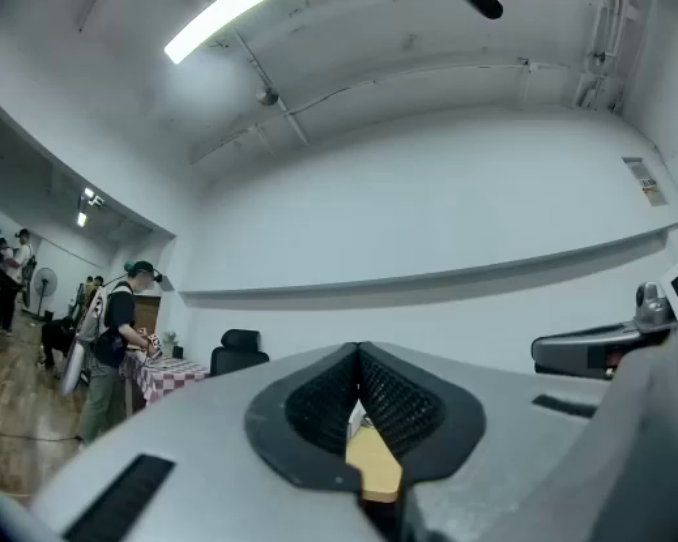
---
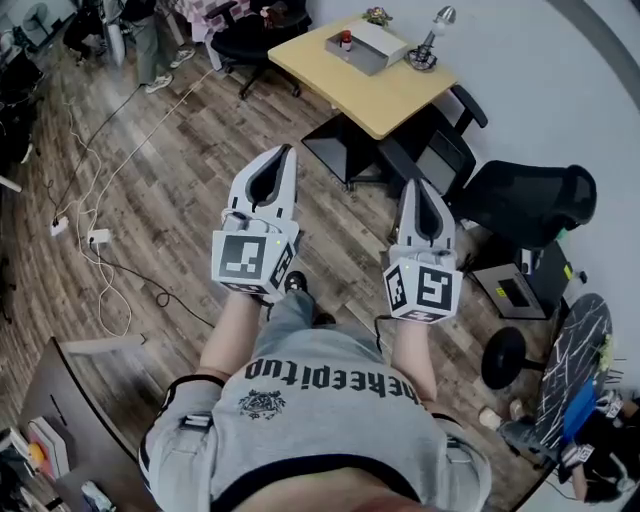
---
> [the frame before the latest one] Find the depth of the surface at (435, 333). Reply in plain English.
About 113.9 centimeters.
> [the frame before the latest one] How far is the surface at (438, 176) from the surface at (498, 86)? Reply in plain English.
~139.1 centimeters
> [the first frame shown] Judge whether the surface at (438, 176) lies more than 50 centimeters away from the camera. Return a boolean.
true
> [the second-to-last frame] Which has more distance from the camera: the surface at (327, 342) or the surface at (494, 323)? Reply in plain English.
The surface at (327, 342), it's more distant.
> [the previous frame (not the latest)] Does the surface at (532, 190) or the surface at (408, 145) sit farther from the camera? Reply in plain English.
The surface at (408, 145) is deeper.
